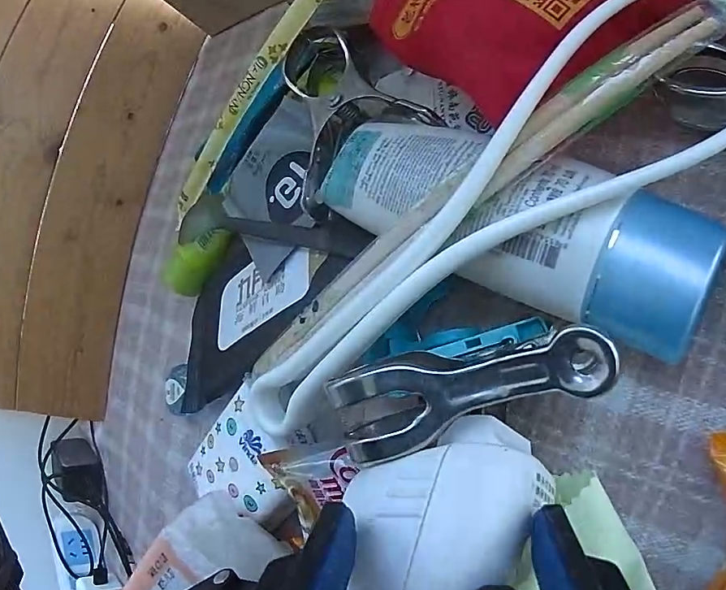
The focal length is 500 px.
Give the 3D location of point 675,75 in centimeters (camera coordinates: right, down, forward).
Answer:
(7.8, -6.3, 10.5)

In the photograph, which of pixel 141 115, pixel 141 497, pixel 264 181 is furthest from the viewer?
pixel 141 115

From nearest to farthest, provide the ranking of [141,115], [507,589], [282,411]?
[507,589], [282,411], [141,115]

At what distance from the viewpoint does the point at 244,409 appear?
8.03 inches

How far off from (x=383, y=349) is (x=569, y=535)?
9.6 cm

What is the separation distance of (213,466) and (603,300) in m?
0.18

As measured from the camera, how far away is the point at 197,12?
14.03 inches

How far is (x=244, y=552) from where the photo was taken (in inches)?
6.68

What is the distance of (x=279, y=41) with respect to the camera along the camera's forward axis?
0.708 feet

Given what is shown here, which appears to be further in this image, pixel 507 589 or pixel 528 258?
pixel 528 258

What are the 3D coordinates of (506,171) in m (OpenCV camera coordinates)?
(0.036, -0.033, 0.125)

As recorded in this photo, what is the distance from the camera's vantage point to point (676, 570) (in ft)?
0.34

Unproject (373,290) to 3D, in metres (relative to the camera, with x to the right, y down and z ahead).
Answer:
(0.003, -0.001, 0.143)

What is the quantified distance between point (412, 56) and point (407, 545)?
0.15m

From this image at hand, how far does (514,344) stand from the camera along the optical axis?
0.450 feet

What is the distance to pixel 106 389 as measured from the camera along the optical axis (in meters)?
0.40

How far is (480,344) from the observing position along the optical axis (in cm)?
14.8

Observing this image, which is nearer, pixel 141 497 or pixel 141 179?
pixel 141 497

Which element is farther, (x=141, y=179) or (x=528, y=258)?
(x=141, y=179)

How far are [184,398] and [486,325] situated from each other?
170 mm

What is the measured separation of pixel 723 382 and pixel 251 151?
218 millimetres

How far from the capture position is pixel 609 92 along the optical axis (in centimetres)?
10.8

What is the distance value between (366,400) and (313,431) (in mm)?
54
